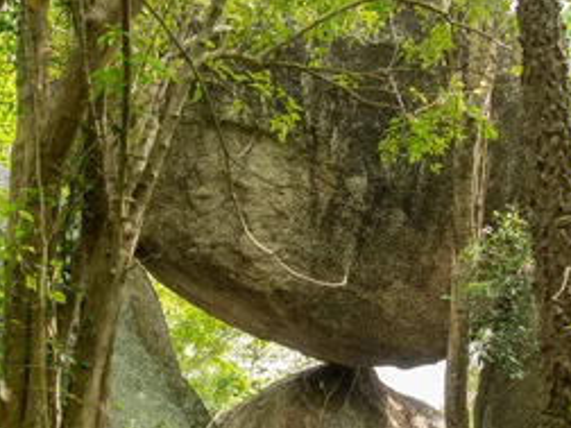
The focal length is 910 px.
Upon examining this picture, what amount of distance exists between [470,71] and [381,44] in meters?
1.42

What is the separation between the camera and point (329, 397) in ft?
39.8

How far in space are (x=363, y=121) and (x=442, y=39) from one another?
150 inches

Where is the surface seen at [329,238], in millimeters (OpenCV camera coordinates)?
(509, 288, 10410)

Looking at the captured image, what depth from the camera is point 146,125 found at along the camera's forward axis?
4736 millimetres

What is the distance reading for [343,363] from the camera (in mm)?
12017

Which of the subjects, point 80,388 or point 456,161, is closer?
point 80,388

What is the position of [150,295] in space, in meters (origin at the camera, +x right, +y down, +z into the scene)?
(-1.54, 0.94, 10.56)

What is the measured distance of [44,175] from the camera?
13.3ft

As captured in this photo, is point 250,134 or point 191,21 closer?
point 191,21

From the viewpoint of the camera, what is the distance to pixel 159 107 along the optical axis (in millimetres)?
4738

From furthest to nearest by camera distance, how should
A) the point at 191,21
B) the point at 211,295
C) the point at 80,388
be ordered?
1. the point at 211,295
2. the point at 191,21
3. the point at 80,388

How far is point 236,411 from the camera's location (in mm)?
13080

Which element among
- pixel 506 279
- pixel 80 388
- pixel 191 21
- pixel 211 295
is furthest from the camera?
pixel 211 295

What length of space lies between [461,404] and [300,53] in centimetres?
410

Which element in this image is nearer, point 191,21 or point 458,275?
point 191,21

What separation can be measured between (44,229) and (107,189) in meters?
0.34

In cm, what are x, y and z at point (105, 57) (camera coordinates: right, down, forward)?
(-79, -69, 414)

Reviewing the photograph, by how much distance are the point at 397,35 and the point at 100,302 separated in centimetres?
702

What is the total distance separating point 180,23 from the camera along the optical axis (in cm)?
563

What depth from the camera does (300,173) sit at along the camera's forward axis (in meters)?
10.3

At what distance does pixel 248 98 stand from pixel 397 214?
2.21m

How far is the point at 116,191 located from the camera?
4034 mm
